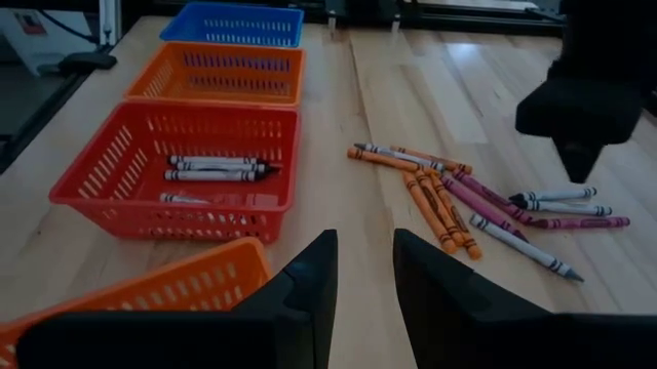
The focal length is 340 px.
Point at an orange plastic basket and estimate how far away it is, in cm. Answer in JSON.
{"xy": [197, 72], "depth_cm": 37.5}
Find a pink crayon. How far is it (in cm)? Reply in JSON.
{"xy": [477, 205], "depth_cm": 29.6}
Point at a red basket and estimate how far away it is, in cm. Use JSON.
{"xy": [113, 183], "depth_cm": 25.6}
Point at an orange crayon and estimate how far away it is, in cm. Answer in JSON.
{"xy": [443, 239], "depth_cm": 26.8}
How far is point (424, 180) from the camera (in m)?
0.312
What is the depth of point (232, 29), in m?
0.457
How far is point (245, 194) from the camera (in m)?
0.292
